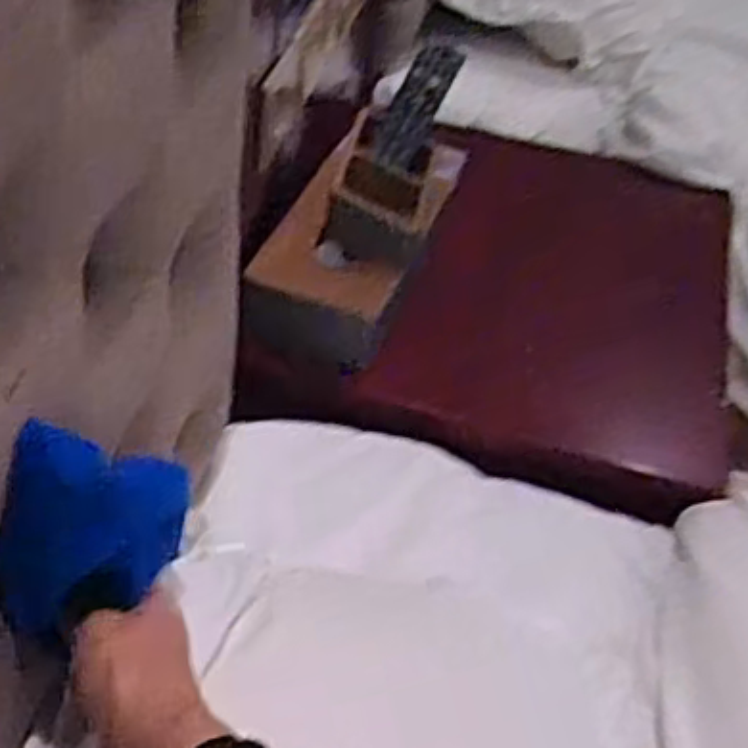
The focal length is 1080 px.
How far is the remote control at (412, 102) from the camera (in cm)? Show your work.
Edges: (440, 44), (389, 169)
Real size across the line of sight ≈ 13.2 cm
Size in the image = √((440 − 389)² + (169 − 44)²) = 135 px
Distance from the camera = focal length × real size ÷ size in the image = 1080 × 13.2 ÷ 135 = 105.6 cm
